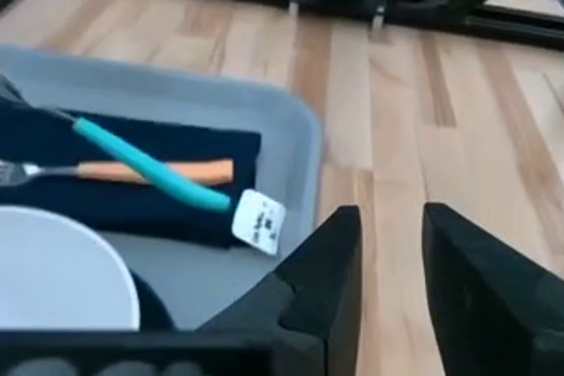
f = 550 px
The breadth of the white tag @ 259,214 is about 35 millimeters.
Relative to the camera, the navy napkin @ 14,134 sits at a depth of 420 millimeters.
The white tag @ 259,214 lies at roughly 393 millimeters from the camera.
